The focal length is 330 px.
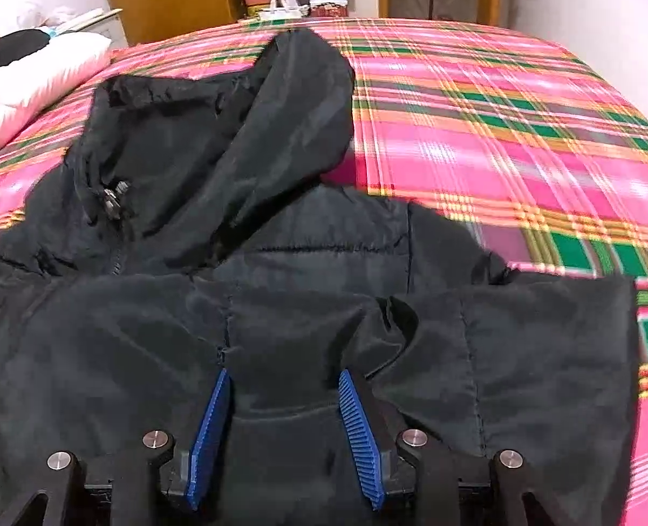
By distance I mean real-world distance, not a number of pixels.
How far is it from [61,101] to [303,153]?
2.834ft

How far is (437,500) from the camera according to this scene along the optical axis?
0.051 metres

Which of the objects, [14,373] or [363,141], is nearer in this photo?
[14,373]

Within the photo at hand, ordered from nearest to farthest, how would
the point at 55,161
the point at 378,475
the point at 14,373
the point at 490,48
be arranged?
the point at 378,475 < the point at 14,373 < the point at 55,161 < the point at 490,48

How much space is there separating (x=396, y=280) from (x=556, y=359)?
87 millimetres

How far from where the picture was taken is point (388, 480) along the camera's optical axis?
61 millimetres

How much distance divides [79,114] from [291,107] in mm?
579

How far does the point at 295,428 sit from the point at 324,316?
4.6 cm

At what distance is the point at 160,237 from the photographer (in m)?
0.168

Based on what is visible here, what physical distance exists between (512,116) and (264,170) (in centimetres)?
36.1

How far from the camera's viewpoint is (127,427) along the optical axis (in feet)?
0.337

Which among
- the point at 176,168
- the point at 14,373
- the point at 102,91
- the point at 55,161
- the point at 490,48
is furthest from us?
the point at 490,48

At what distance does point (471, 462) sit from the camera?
0.066 meters

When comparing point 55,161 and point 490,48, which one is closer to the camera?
point 55,161

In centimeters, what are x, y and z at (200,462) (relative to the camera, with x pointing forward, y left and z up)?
(6.4, 2.8, -4.7)

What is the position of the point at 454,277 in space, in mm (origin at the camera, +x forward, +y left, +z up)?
(153, -64, -6)

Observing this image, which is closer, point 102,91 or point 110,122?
point 110,122

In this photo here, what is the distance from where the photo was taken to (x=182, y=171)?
18.3 cm

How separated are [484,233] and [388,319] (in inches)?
5.19

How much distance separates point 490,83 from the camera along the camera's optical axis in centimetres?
41.7

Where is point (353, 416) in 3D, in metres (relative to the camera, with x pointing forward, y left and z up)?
(0.091, -0.010, -0.045)

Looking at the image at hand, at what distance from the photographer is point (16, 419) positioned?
0.308 ft

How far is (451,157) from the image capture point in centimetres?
28.2
